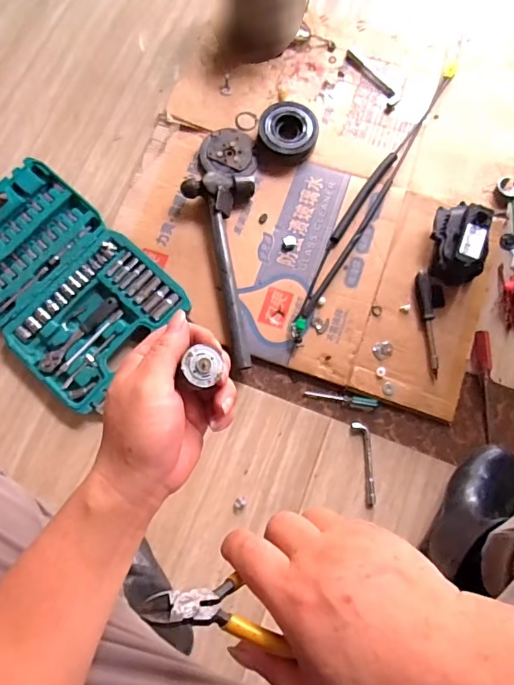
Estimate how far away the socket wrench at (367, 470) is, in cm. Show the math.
Edges: (356, 421), (373, 507)
Physical size across the view ≈ 13.4 cm
Apparent size = sqrt((373 - 356)^2 + (507 - 421)^2) = 88 px
Focal length ≈ 470 px
Distance from the camera = focal length * physical size / apparent size = 470 * 13.4 / 88 = 71.6 cm
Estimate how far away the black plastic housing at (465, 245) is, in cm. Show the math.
Edges: (460, 202), (460, 286)
Physical size across the view ≈ 13.0 cm
Apparent size = 286 - 202 = 84 px
Distance from the camera = focal length * physical size / apparent size = 470 * 13.0 / 84 = 72.7 cm
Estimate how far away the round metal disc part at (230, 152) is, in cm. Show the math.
Edges: (197, 157), (255, 157)
Physical size across the view ≈ 10.2 cm
Apparent size = 255 - 197 = 58 px
Distance from the camera = focal length * physical size / apparent size = 470 * 10.2 / 58 = 82.7 cm
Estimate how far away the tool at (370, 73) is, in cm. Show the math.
Edges: (346, 53), (393, 96)
Physical size across the view ≈ 11.9 cm
Apparent size = sqrt((393 - 346)^2 + (96 - 53)^2) = 64 px
Distance from the camera = focal length * physical size / apparent size = 470 * 11.9 / 64 = 87.4 cm
